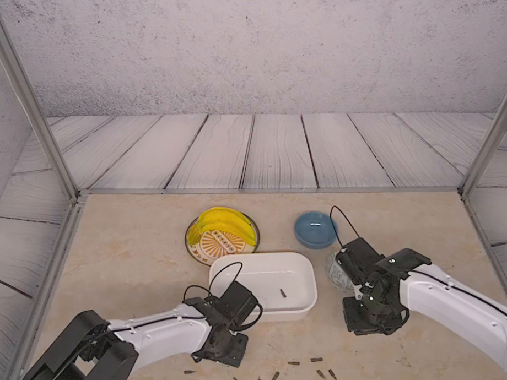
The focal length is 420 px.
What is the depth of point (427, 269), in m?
0.60
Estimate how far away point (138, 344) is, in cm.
50.2
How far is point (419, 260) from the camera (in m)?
0.62
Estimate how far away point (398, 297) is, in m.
0.61
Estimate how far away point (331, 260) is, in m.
1.02
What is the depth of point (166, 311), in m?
0.62
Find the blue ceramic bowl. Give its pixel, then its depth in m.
(314, 231), 1.120 m
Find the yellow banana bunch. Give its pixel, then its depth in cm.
(230, 218), 108.5 cm
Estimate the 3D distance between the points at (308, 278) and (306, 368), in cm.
20.3
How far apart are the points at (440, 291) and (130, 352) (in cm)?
40.8
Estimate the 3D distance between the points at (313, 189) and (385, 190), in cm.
21.6
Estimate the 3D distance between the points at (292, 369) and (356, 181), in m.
0.62
